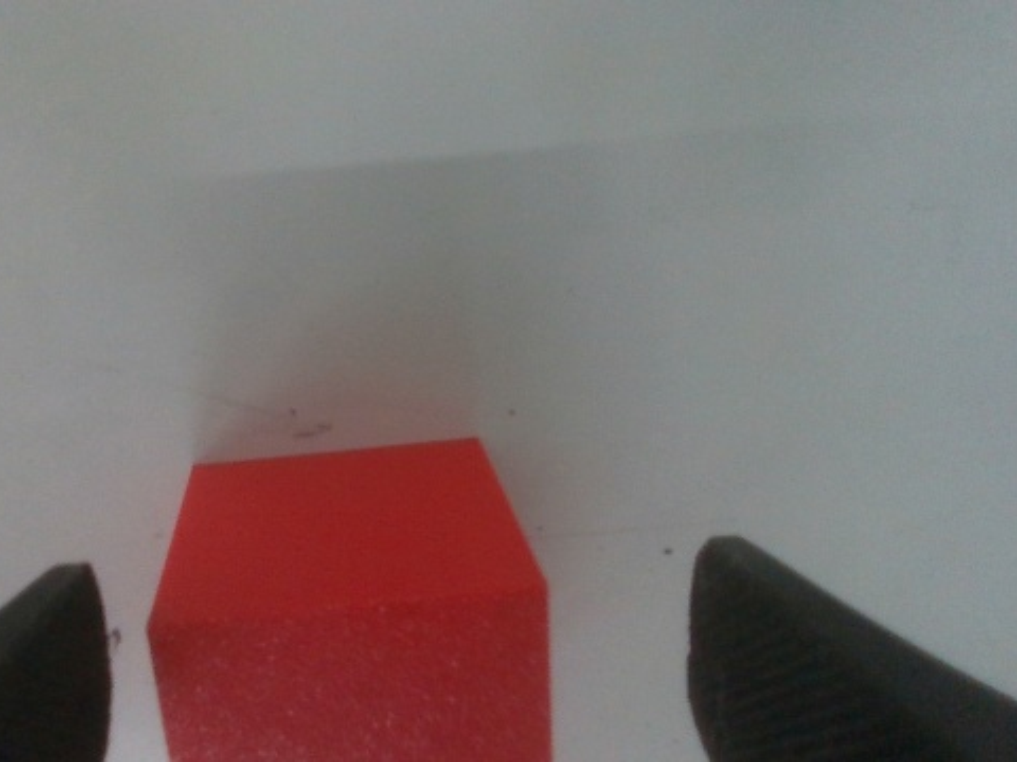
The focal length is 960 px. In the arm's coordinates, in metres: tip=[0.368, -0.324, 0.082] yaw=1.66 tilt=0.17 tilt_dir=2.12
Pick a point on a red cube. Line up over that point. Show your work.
Red cube: at (350, 614)
Where the gripper would land: (406, 623)
Gap right in the image: about -0.007 m
Gap up in the image: about 0.002 m
Image right, in the arm's axes = (cos(yaw), sin(yaw)) = (cos(1.66), sin(1.66)) = (-0.089, 0.996)
Image up, in the arm's axes = (-sin(yaw), cos(yaw)) = (-0.996, -0.089)
Move = gap right * image right + gap up * image up = -0.007 * (-0.089, 0.996) + 0.002 * (-0.996, -0.089) = (-0.001, -0.007) m
New position = tip + move = (0.368, -0.324) + (-0.001, -0.007) = (0.367, -0.331) m
Distance to move = sqrt((-0.001)^2 + (-0.007)^2) = 0.007 m
Lined up before moving (within 0.02 m)? 0.007 < 0.02, so yes
